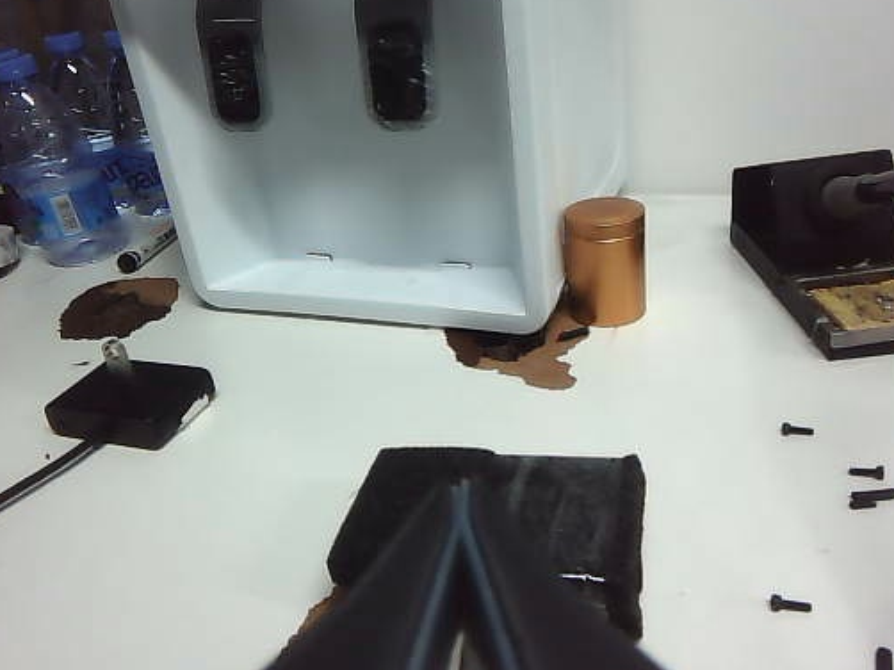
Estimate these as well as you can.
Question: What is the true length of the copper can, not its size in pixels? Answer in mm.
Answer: 74

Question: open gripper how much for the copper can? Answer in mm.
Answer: 44

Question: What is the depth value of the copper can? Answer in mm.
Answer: 452

